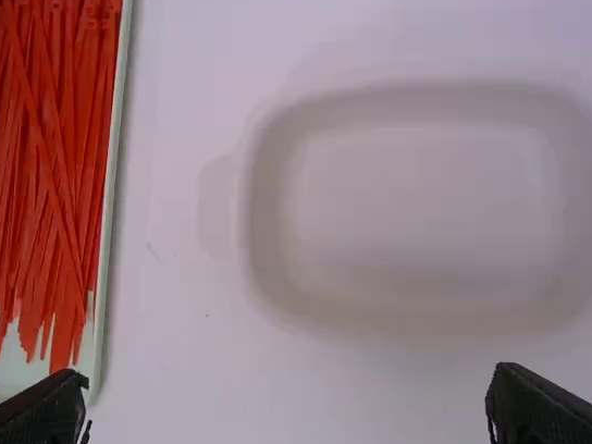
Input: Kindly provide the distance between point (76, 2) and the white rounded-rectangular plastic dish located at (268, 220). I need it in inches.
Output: 8.9 inches
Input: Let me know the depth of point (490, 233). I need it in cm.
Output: 24.4 centimeters
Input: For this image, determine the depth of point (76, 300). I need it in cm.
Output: 30.8 centimeters
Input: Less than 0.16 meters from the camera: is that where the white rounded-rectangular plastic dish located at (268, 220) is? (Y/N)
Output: N
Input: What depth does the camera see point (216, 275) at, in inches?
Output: 11.3 inches
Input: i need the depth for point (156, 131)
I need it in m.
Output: 0.306 meters
